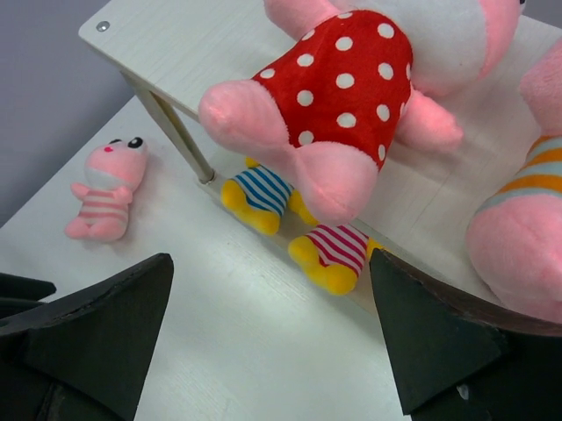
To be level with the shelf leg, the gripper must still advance 10.1 inches.
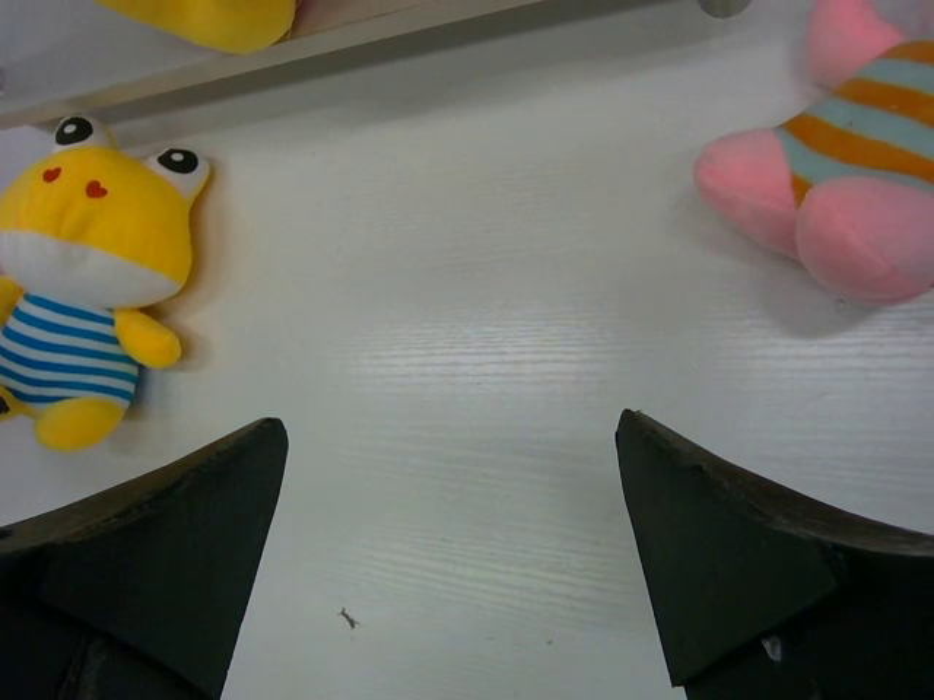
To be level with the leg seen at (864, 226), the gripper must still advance 2.2 inches.
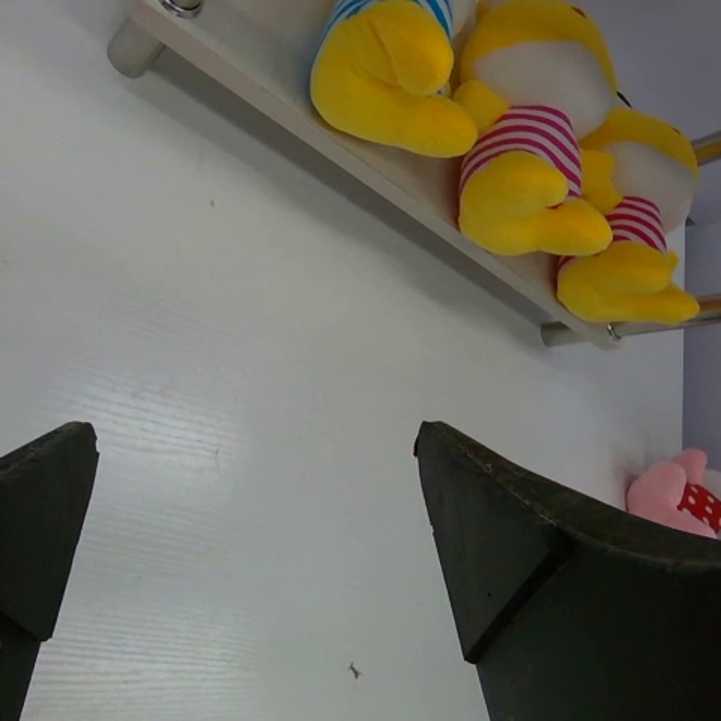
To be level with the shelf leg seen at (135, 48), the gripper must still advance 10.2 inches.
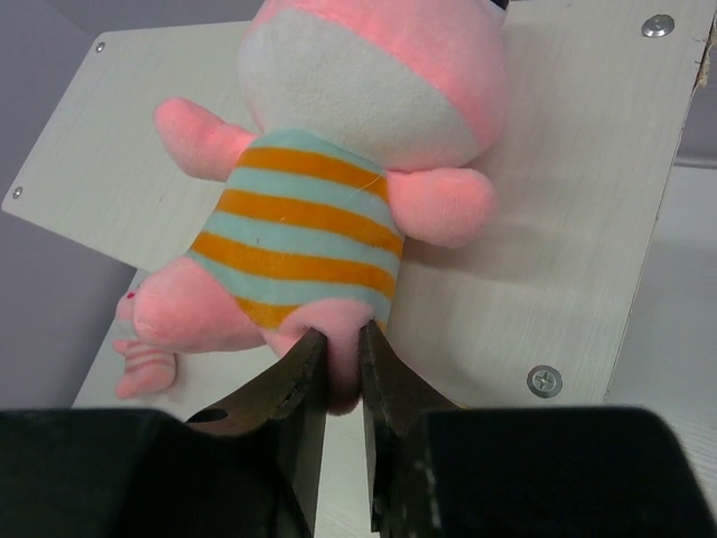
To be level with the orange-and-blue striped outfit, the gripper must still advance 0.6 inches.
